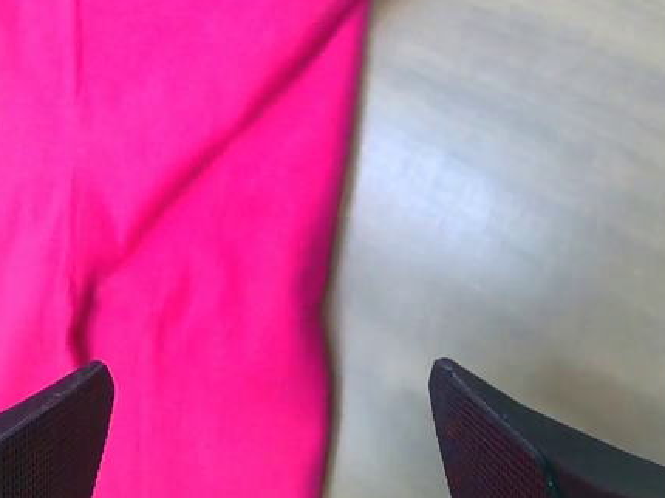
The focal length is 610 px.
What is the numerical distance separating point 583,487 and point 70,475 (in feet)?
0.31

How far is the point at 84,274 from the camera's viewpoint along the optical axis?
0.29 m

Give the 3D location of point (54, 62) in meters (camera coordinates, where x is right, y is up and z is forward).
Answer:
(-0.141, 0.095, 0.306)

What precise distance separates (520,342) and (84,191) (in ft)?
0.69

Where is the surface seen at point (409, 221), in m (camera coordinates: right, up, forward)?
(0.027, 0.009, 0.222)

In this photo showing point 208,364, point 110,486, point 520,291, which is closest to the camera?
point 520,291

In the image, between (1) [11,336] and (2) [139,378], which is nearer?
(2) [139,378]

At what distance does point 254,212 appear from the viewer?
244 millimetres

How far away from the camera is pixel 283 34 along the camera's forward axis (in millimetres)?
237

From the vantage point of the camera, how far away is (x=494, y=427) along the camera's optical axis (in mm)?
104

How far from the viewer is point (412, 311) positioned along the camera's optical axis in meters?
0.22

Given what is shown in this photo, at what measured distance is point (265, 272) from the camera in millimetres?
240

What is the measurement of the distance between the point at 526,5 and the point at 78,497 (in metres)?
0.20

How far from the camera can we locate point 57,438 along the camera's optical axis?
4.37 inches

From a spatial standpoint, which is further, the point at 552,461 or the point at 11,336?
the point at 11,336

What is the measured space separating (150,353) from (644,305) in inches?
7.71

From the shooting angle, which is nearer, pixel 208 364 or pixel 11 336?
pixel 208 364

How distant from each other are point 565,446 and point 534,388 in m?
0.11

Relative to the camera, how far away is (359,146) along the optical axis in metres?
0.23

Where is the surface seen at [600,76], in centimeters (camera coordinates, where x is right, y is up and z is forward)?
(8.3, 5.3, 19.6)

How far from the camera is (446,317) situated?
0.699ft

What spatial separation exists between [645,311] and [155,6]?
0.23 meters

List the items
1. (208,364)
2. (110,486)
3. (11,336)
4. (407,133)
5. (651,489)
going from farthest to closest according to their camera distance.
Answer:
(11,336) → (110,486) → (208,364) → (407,133) → (651,489)
